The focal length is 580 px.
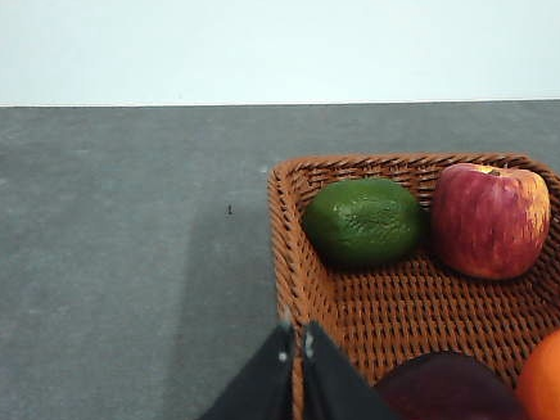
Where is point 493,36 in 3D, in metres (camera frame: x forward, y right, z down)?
(0.727, 0.270, -0.219)

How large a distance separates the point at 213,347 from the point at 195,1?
0.484 m

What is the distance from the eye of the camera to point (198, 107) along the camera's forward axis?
74.0cm

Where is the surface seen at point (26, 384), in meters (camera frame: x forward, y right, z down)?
(0.310, -0.131, 0.090)

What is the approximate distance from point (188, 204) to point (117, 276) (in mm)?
113

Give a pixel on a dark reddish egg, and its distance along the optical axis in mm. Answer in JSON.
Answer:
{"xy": [461, 418], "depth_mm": 202}

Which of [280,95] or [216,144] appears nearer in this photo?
[216,144]

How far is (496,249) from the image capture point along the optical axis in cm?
33.9

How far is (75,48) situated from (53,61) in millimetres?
31

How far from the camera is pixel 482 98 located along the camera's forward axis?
765 mm

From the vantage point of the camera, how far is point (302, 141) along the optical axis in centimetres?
62.5

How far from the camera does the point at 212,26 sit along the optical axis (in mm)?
703

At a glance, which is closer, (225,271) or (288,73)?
(225,271)

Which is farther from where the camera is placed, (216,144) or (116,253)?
(216,144)

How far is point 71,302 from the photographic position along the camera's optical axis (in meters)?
0.374

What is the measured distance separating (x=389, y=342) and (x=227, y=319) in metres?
0.099

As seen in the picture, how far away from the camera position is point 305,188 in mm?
409

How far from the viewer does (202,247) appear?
1.420 feet
